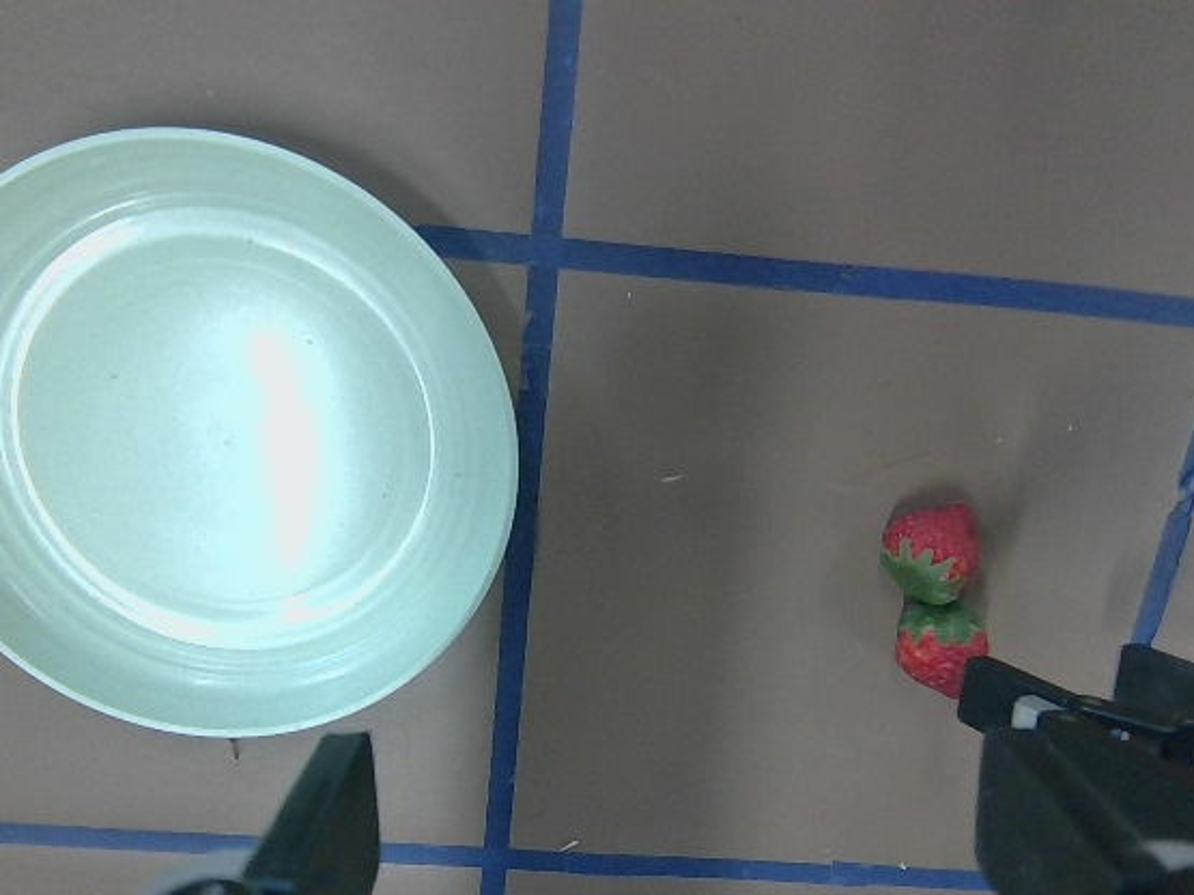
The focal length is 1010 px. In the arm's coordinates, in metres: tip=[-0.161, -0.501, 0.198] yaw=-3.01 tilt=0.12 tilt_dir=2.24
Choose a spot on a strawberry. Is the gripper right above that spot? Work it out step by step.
Strawberry: at (932, 549)
Where the gripper would land: (612, 451)
Error right in the image ≈ 0.106 m
Error up in the image ≈ -0.032 m
Image right, in the arm's axes = (cos(yaw), sin(yaw)) = (cos(-3.01), sin(-3.01)) = (-0.991, -0.131)
Image up, in the arm's axes = (-sin(yaw), cos(yaw)) = (0.131, -0.991)
Move = error right × image right + error up × image up = 0.106 × (-0.991, -0.131) + (-0.032) × (0.131, -0.991) = (-0.109, 0.018) m
New position = tip + move = (-0.161, -0.501) + (-0.109, 0.018) = (-0.270, -0.483) m
Length of the move = √((-0.109)² + 0.018²) = 0.110 m
Lined up (within 0.02 m)? 0.110 ≥ 0.02, so no
